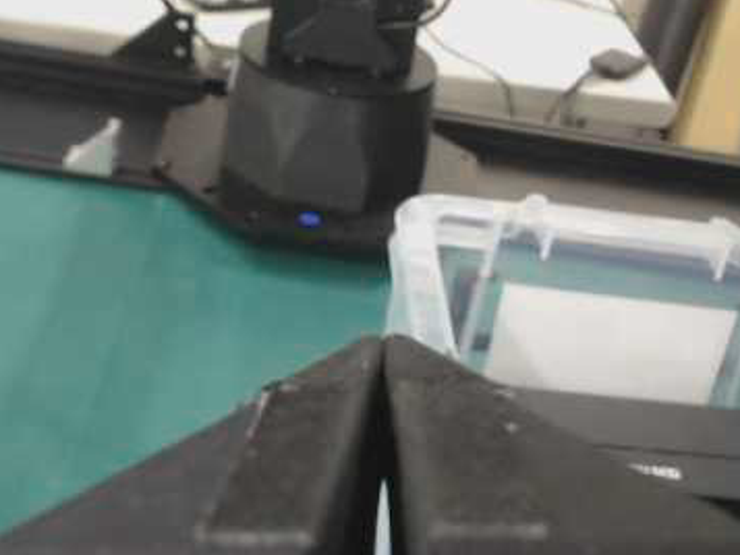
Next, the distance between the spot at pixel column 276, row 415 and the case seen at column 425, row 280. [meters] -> The distance is about 0.344 meters.
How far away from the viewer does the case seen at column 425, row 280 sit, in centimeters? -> 46.4 centimeters.
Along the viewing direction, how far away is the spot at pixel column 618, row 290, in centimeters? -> About 52.8 centimeters from the camera.
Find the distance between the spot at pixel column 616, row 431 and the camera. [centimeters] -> I'd say 48.5 centimeters.
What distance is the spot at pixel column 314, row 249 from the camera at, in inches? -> Estimated at 30.2 inches.
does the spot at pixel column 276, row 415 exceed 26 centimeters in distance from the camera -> no
